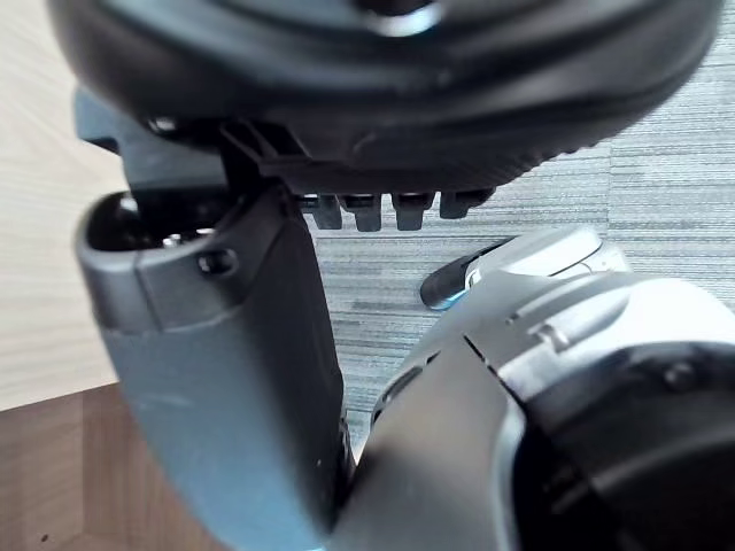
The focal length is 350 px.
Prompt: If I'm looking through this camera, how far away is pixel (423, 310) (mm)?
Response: 581 mm.

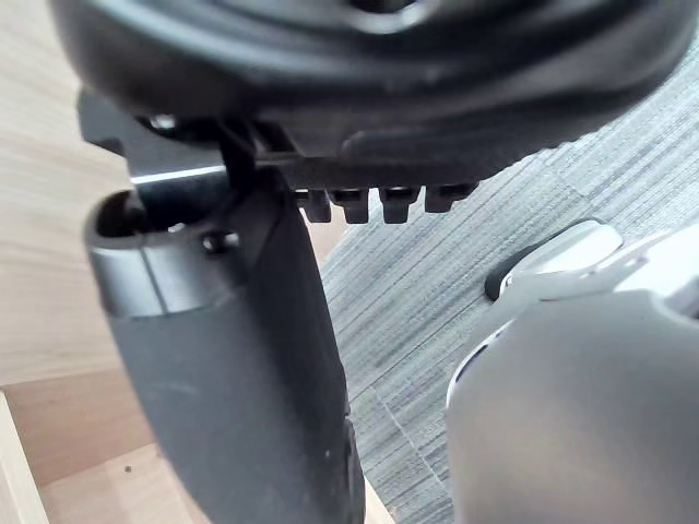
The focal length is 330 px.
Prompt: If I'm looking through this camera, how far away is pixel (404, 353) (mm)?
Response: 586 mm.

